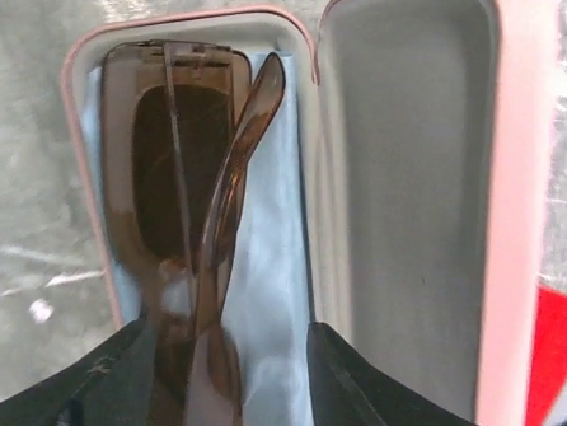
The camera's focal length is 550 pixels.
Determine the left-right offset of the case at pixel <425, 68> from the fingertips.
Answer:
Right by 4.4 cm.
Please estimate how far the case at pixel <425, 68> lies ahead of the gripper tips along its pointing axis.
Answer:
2.7 cm.
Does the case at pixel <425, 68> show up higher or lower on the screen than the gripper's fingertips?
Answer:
Higher.
